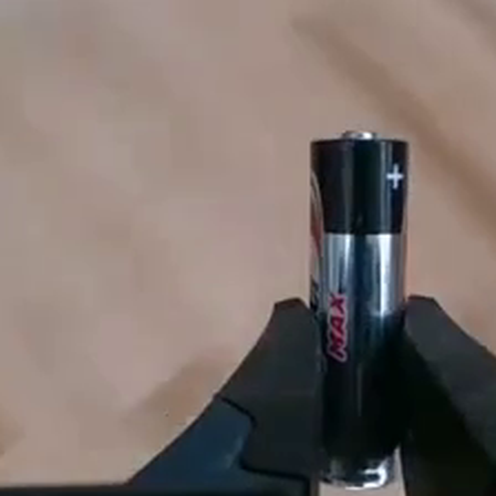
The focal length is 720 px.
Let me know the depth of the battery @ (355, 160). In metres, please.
approximately 0.094 m

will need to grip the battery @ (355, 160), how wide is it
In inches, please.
approximately 0.5 in

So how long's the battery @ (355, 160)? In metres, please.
approximately 0.047 m

